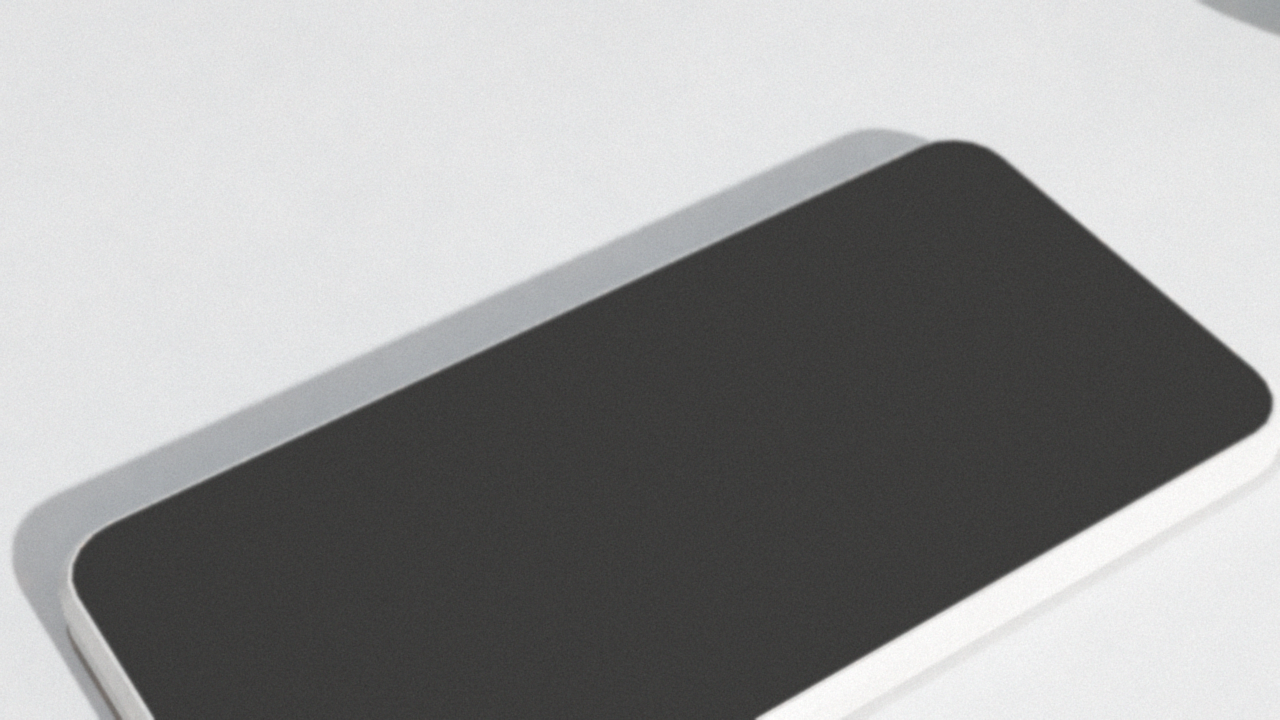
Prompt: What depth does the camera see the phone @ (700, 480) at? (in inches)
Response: 11 inches

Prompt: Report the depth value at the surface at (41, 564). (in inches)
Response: 11 inches

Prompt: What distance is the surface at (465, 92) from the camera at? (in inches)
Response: 14 inches

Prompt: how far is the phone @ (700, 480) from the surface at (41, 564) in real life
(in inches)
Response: 3 inches

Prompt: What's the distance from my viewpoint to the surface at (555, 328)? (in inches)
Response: 12 inches

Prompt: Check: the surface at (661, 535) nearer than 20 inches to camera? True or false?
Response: true

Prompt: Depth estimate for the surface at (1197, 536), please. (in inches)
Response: 11 inches

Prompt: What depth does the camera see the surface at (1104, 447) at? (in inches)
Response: 11 inches

